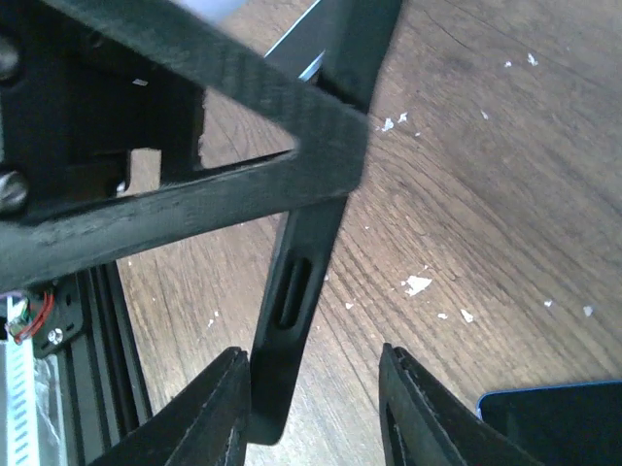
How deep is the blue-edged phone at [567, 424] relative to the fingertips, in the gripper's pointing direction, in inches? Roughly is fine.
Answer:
The blue-edged phone at [567, 424] is 3 inches ahead.
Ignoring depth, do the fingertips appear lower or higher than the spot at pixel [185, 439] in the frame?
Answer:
The fingertips are higher in the frame.
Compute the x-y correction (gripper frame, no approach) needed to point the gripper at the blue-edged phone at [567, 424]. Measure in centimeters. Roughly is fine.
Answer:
The gripper should go 15 centimeters right and 13 centimeters down.
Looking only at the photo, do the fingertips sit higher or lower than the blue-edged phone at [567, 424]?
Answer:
The fingertips are higher in the photo.
